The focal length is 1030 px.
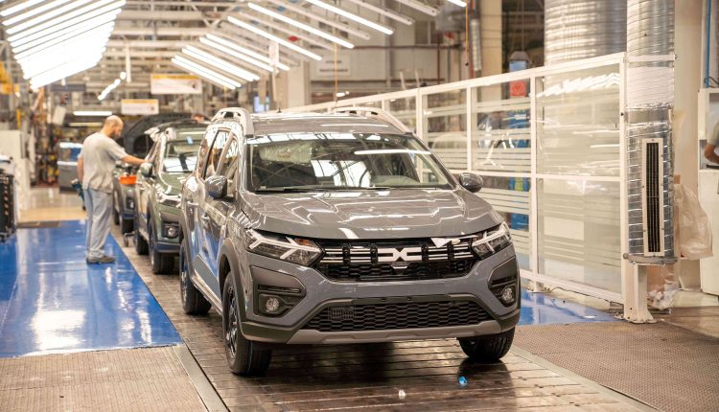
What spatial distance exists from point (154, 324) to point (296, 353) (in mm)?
1920

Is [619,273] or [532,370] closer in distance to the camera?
[532,370]

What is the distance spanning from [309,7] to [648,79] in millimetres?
11508

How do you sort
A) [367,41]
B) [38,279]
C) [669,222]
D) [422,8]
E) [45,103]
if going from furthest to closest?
[45,103] → [367,41] → [422,8] → [38,279] → [669,222]

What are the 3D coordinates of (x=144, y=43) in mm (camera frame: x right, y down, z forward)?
(-5219, -3941, 25047)

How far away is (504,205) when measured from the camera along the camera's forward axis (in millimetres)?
11141

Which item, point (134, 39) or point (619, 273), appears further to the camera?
point (134, 39)

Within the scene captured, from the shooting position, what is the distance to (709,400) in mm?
5988

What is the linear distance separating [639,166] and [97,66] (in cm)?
2737

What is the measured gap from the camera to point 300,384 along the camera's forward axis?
646 cm

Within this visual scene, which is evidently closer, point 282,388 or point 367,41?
point 282,388

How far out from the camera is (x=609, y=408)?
5.77 metres

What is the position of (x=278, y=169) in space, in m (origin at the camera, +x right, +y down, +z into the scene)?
(-0.56, -0.26, 7.14)

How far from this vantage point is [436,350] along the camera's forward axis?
7535 mm

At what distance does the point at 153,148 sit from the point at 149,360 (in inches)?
293

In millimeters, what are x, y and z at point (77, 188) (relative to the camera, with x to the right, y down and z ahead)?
(-5168, -325, 18906)

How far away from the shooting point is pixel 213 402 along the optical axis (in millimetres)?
6023

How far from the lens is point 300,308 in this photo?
19.7 ft

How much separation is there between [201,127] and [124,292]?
4.04 meters

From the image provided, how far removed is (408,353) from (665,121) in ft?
9.30

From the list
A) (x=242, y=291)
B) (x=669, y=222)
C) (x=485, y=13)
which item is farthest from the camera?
(x=485, y=13)

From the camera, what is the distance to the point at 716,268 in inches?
376

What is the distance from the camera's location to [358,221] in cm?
616
